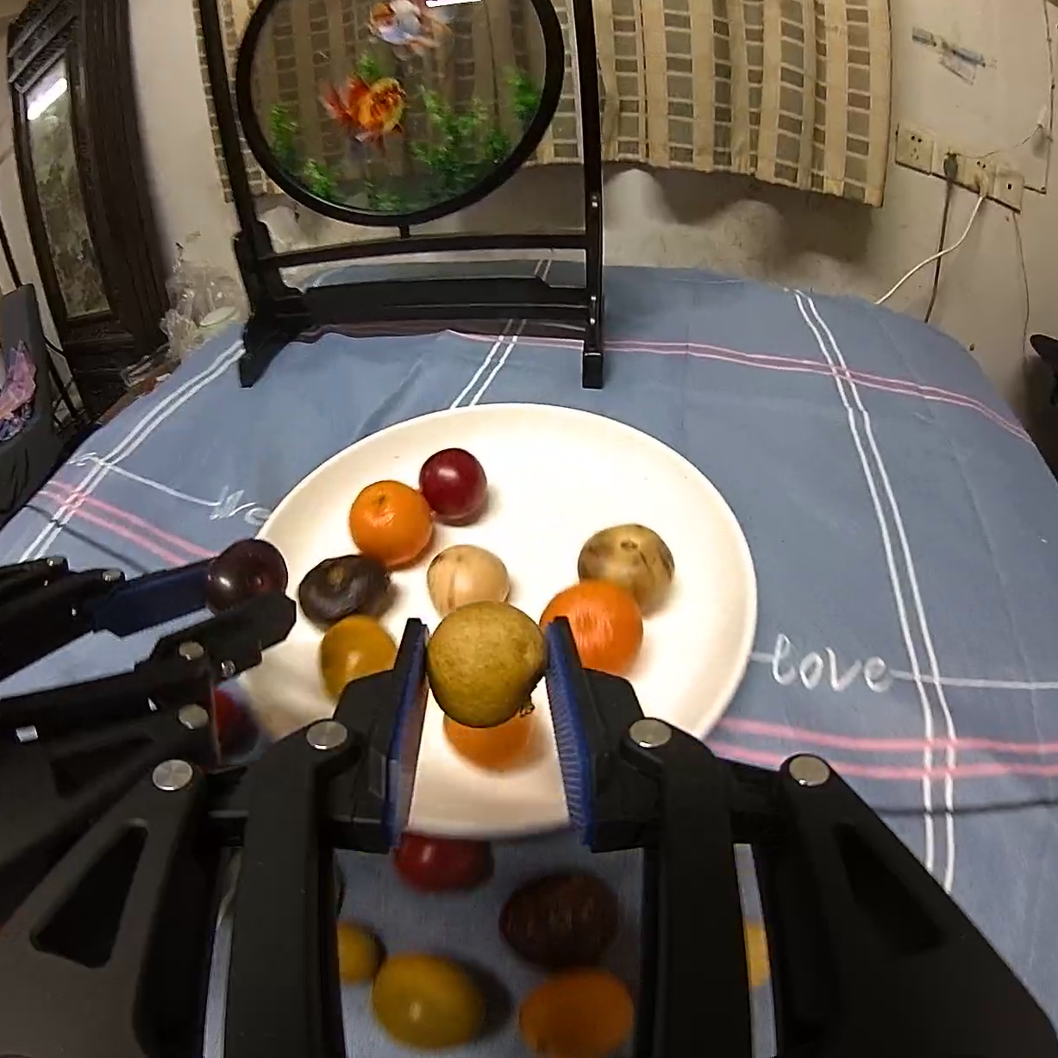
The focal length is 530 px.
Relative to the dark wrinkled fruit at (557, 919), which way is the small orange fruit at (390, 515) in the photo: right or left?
left

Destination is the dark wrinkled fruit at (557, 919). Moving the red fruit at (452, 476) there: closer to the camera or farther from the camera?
closer

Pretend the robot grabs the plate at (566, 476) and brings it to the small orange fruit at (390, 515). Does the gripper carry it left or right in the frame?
left

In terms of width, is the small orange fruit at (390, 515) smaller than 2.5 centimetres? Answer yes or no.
no

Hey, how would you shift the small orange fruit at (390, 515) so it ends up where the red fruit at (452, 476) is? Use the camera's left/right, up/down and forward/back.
3.0 centimetres right / 2.1 centimetres up / 2.1 centimetres forward

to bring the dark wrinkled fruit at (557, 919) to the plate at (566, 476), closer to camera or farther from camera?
farther

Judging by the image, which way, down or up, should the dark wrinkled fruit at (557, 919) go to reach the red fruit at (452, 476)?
up

